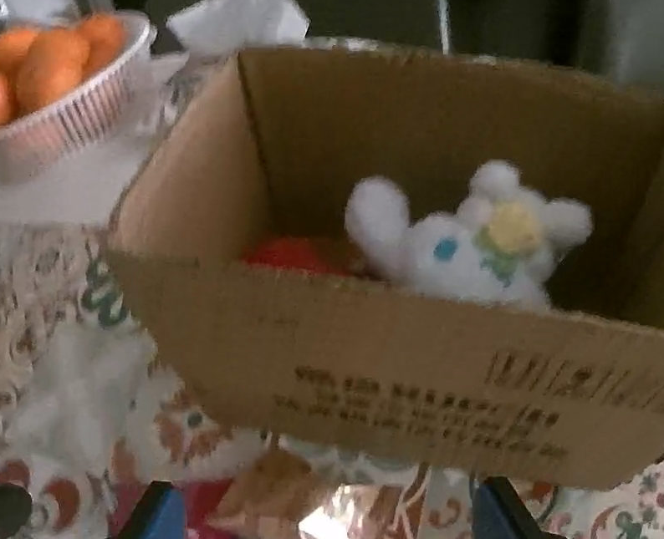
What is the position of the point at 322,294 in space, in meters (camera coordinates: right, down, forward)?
(-0.003, 0.007, 0.150)

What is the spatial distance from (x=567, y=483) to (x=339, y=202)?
0.209 metres

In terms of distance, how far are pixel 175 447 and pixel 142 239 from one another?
0.143 metres

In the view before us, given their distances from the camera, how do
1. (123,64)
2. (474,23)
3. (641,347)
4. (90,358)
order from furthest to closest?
(474,23) > (123,64) > (90,358) > (641,347)

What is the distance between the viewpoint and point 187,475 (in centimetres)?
26.3

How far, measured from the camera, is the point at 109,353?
322 millimetres

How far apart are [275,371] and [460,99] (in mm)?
158

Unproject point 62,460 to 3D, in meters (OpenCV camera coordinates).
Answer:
(-0.170, 0.114, 0.274)

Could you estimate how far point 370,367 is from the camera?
177mm

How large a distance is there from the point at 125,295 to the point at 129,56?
0.374m

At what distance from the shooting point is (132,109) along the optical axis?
0.511 meters

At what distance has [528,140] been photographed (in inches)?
9.75

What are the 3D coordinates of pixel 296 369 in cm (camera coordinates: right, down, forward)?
(-1.4, 3.8, 19.4)

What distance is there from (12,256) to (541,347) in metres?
0.434

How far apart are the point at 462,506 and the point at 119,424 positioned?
20.8cm

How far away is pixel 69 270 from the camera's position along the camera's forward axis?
37.7 centimetres

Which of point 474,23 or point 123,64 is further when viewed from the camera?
point 474,23

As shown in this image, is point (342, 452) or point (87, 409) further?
point (87, 409)

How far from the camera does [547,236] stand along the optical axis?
0.227 m

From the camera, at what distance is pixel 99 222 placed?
40.8cm

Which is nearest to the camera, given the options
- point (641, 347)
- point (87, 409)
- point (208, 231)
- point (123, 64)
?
point (641, 347)

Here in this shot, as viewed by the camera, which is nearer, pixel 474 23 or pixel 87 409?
pixel 87 409

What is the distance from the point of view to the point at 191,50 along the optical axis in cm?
44.6
